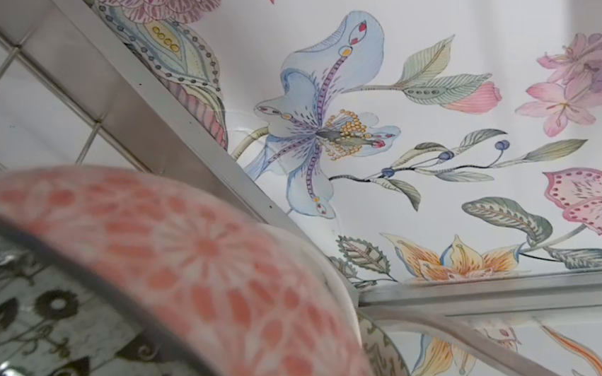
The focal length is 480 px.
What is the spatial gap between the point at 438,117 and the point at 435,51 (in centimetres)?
6.4

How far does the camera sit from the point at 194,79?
0.344 m

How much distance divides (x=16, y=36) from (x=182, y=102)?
6.78 inches

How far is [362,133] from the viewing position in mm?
387

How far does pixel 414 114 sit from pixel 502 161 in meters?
0.094

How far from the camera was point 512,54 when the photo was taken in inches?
11.67

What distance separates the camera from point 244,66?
33.8cm

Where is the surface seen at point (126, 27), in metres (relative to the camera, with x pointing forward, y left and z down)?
(0.309, 0.104, -0.094)

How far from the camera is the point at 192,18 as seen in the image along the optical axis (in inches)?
11.90

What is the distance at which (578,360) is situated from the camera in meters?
0.499

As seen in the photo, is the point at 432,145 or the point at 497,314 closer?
the point at 432,145

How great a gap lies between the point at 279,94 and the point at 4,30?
0.645 ft

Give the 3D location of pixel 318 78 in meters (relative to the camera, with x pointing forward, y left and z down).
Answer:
(0.342, -0.015, -0.076)

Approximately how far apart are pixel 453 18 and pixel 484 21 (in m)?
0.020

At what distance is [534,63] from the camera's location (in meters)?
0.299

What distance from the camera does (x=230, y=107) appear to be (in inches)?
14.58

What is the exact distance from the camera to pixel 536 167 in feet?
1.262

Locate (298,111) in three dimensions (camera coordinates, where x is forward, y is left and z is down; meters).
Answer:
(0.375, -0.001, -0.057)

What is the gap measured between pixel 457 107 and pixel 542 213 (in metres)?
0.168
